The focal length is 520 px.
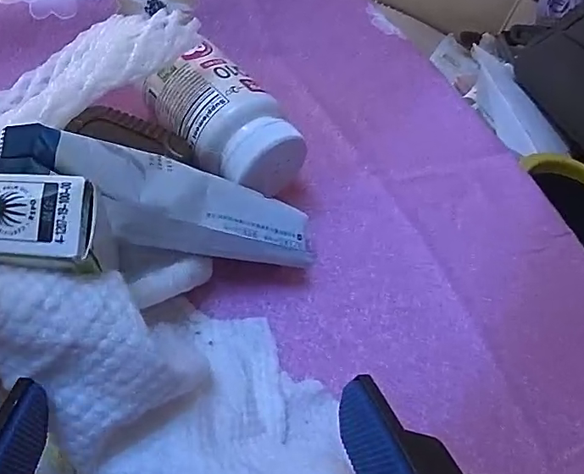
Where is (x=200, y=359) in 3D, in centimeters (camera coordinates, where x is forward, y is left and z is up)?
(16.5, 2.9, -4.0)

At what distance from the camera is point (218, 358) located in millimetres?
180

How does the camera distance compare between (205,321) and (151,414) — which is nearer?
(151,414)

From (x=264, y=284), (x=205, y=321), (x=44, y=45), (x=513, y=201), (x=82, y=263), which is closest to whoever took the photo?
(x=82, y=263)

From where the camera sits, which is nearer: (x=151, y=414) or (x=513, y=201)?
(x=151, y=414)

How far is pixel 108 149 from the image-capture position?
0.541ft

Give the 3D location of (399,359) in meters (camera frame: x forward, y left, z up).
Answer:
(0.209, -0.046, -0.049)

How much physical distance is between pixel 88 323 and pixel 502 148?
31.0cm

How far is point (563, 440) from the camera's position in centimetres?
20.8

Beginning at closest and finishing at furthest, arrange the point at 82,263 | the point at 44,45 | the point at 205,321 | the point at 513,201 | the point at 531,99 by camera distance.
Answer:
1. the point at 82,263
2. the point at 205,321
3. the point at 44,45
4. the point at 513,201
5. the point at 531,99

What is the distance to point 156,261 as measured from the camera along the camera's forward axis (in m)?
0.177

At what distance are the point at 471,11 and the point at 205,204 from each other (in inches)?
42.93

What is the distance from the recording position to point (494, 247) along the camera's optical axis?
272 millimetres

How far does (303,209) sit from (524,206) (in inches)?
6.11

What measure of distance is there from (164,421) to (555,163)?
1.467 feet

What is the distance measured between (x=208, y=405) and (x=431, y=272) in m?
0.136

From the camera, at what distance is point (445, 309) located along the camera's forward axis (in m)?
0.234

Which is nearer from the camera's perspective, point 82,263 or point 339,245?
point 82,263

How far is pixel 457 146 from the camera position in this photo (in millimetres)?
321

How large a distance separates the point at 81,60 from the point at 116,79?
24 millimetres

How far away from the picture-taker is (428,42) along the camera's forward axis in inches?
39.52

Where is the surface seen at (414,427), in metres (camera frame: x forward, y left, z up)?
(0.191, -0.050, -0.073)

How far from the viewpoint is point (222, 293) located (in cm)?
20.3
